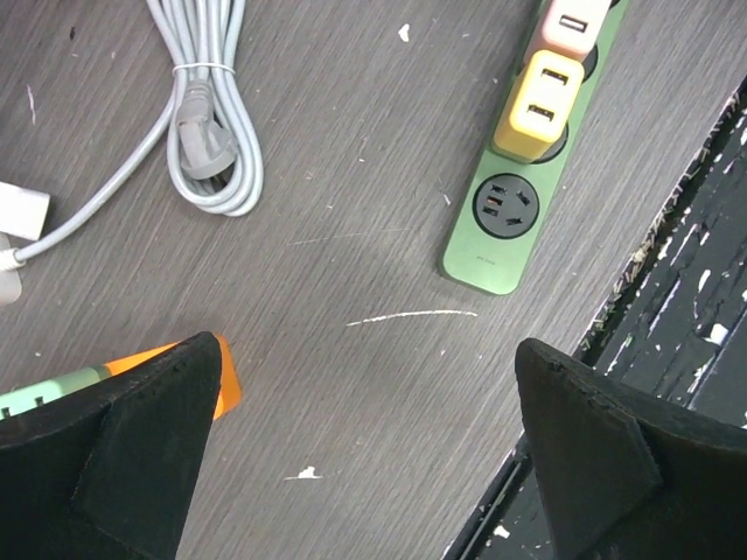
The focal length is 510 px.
### With x growing to the right, is centre_x minus the socket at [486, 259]'s x greater than zero?
No

### In top-left-origin pixel coordinates, would checking whether the y of the socket exceeds the y of the yellow plug return true?
Yes

### If a tag for the gripper must sit beside it facing the socket, should it go on the gripper's left or right side?
Right

### Seen from the camera, to align the gripper with the yellow plug, should I move the yellow plug right or left?
Left

### Scrolling through this picture from its lower end, which of the socket or the yellow plug do you come across first?
The socket

### Would the yellow plug have to move leftward in the picture to reach its centre?
Yes

